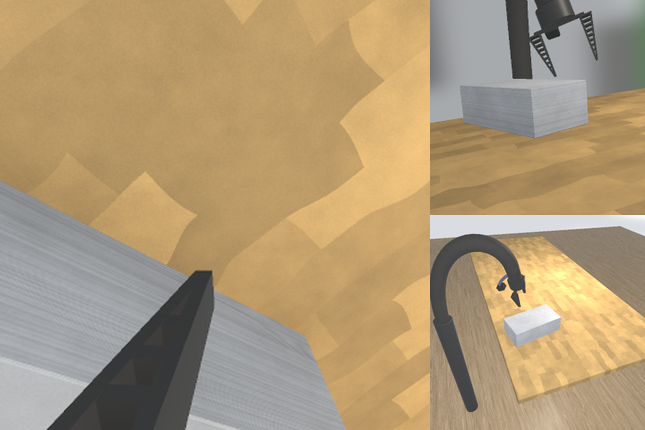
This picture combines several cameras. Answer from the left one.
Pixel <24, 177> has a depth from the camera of 17.8 centimetres.
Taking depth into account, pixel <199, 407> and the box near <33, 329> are 6.3 centimetres apart.
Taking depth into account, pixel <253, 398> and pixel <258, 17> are 15.7 centimetres apart.
